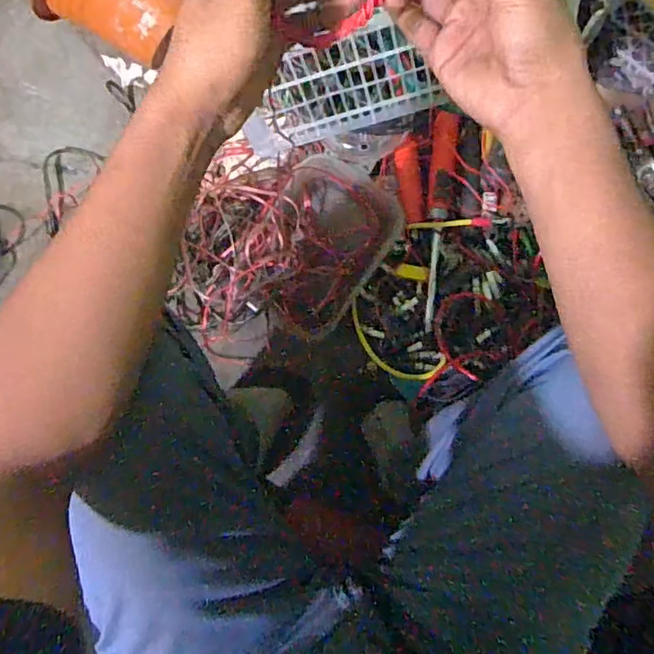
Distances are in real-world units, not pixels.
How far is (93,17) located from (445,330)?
671 mm

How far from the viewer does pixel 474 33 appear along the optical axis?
1.114ft

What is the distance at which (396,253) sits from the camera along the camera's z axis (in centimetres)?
83.6

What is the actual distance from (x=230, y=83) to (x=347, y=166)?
518mm

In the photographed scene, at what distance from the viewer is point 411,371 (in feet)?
2.667

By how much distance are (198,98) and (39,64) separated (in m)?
0.771

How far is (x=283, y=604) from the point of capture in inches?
19.83

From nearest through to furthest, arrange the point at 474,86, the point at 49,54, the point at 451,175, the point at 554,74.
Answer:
the point at 554,74
the point at 474,86
the point at 451,175
the point at 49,54

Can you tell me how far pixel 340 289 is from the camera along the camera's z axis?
829 mm

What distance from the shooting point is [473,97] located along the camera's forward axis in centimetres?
33.4

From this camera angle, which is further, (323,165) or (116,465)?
(323,165)

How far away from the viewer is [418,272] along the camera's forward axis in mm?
831

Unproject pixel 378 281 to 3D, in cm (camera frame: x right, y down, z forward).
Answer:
(8.0, -7.0, 83.7)

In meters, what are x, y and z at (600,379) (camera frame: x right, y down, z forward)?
(0.180, 0.034, 0.356)

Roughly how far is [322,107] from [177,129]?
16.86 inches

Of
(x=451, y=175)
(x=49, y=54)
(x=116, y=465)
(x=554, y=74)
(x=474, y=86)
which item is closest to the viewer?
(x=554, y=74)

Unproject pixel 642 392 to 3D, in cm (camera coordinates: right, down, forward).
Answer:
(19.8, 4.1, 33.9)

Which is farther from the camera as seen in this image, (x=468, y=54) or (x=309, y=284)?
(x=309, y=284)

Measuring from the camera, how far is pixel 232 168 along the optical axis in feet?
2.821

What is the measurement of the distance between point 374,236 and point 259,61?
0.518m

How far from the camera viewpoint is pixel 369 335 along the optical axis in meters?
0.827

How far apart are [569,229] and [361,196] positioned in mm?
525

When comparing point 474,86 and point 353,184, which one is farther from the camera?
point 353,184
